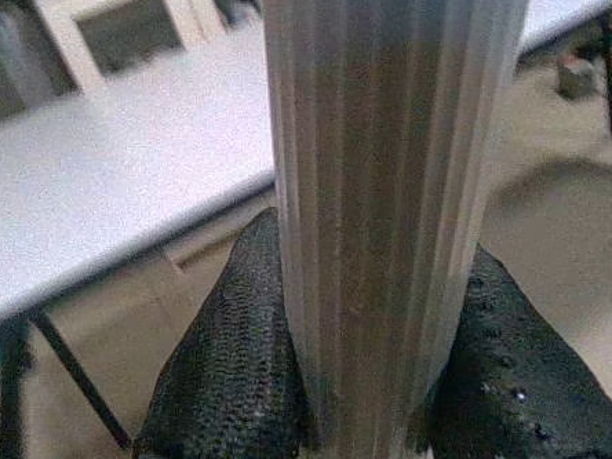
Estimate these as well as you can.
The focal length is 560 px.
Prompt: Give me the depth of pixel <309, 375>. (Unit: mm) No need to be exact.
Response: 69 mm.

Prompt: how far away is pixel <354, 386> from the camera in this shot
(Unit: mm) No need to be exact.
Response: 67 mm.

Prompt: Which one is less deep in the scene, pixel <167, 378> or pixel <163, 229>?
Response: Pixel <167, 378>.

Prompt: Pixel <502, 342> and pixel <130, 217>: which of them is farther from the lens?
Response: Pixel <130, 217>.

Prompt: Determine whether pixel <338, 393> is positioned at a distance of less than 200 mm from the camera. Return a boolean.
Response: True

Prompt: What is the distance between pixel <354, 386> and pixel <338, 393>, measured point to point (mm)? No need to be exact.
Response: 3 mm.

